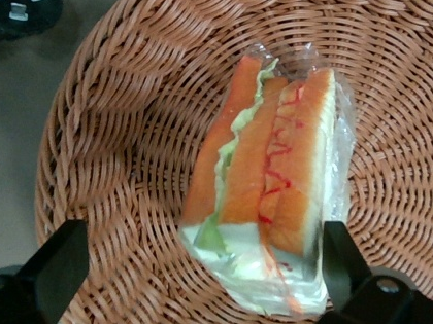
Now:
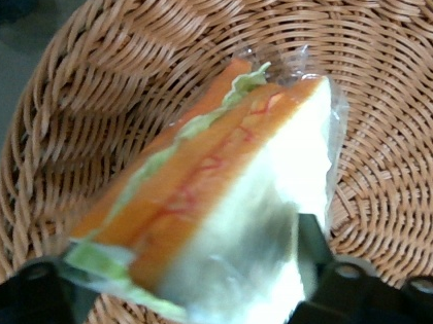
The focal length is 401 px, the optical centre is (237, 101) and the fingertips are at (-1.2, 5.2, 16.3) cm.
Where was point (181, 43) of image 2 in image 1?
[191, 44]
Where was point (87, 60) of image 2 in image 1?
[110, 63]
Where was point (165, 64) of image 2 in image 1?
[177, 64]
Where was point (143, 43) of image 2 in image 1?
[158, 46]
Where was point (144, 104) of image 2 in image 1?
[160, 100]
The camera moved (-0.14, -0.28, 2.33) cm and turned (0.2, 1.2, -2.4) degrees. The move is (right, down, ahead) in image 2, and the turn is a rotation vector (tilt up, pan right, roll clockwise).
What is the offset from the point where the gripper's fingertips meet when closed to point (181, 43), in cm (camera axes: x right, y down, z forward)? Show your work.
Same point in image 1: (191, 44)
Lens distortion: small
Without the rotation = (191, 44) rotated by (-0.2, -1.2, 2.4) degrees = (185, 43)
Shift in x = 185 - 181 = 4 px, too small to triangulate
Estimated depth ≈ 20.5 cm
Right of the camera = (x - centre x) × depth / focal length = (181 - 237) × 20.5 / 401 = -2.9 cm
Down from the camera = (y - centre y) × depth / focal length = (43 - 101) × 20.5 / 401 = -3.0 cm
Offset = (right, down, depth) - fingertips = (-2.9, -3.0, 20.5) - (-1.2, 5.2, 16.3) = (-1.7, -8.2, 4.2) cm
Between the fingers? no
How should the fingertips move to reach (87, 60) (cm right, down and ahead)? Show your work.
Same point in image 1: (110, 63)
Lens distortion: small
Without the rotation = (110, 63) rotated by (-0.2, -1.2, 2.4) degrees = (102, 59)
Shift in x = 102 - 87 = 15 px
Pixels from centre = 102 - 237 = -135 px
Depth = (focal length × move right - pixels from centre × move ahead) / shift = (401 × (-0.14) - (-135) × 2.33) / 15 = (-56.14 - (-314.55)) / 15 = 258.41 / 15 = 17.2 cm
Right of the camera = (x - centre x) × depth / focal length = (87 - 237) × 17.2 / 401 = -6.4 cm
Down from the camera = (y - centre y) × depth / focal length = (60 - 101) × 17.2 / 401 = -1.8 cm
Offset = (right, down, depth) - fingertips = (-6.4, -1.8, 17.2) - (-1.2, 5.2, 16.3) = (-5.2, -7.0, 0.9) cm
Between the fingers? no
